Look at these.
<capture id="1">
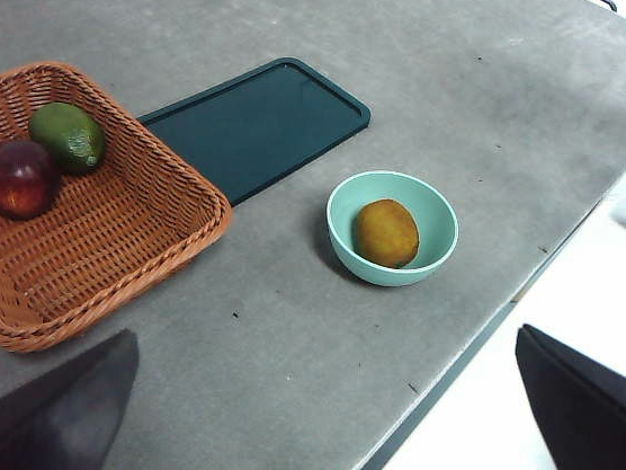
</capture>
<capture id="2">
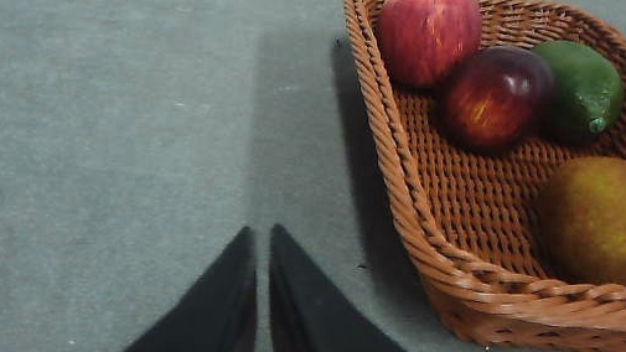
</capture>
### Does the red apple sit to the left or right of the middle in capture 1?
left

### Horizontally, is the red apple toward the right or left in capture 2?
right

